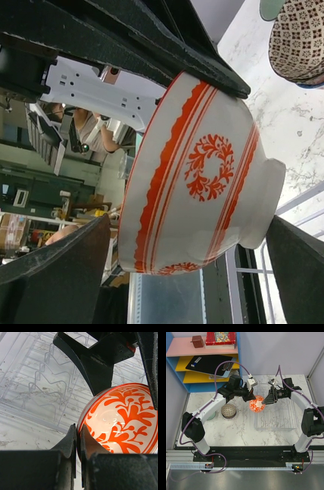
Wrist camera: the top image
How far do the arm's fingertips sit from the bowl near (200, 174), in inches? 1.6 in
